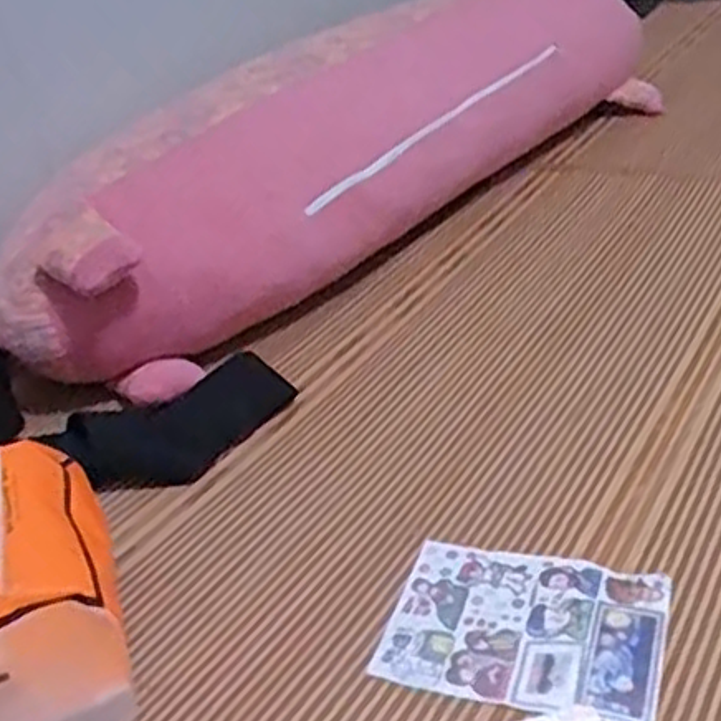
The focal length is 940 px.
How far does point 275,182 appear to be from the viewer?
0.761 m

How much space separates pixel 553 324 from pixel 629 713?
388 millimetres

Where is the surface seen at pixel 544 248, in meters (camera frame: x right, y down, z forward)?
(0.173, -0.105, 0.874)

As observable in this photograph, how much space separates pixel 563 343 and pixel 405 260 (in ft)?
0.669

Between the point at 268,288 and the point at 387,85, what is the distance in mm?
243

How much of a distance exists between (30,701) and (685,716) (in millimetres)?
295

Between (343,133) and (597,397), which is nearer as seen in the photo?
(597,397)

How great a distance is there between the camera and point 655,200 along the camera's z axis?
0.931 m

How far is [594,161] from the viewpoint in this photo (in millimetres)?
1032

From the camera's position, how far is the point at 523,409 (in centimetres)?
68.3

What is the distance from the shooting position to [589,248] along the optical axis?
86.3 cm

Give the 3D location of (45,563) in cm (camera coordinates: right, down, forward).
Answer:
(-15.1, 9.7, 45.3)

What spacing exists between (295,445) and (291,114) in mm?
318

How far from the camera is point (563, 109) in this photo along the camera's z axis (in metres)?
1.090

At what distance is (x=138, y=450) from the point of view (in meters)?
0.663

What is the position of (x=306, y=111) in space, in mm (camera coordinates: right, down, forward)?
(-48, -223, 833)

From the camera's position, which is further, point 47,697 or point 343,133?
point 343,133

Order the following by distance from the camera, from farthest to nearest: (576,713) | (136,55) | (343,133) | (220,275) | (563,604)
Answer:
(136,55)
(343,133)
(220,275)
(563,604)
(576,713)

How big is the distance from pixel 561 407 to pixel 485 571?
185 millimetres

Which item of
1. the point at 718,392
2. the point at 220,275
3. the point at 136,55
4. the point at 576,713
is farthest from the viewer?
the point at 136,55

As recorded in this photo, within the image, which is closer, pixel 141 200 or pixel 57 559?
pixel 57 559

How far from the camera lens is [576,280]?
32.29 inches

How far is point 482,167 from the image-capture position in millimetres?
976
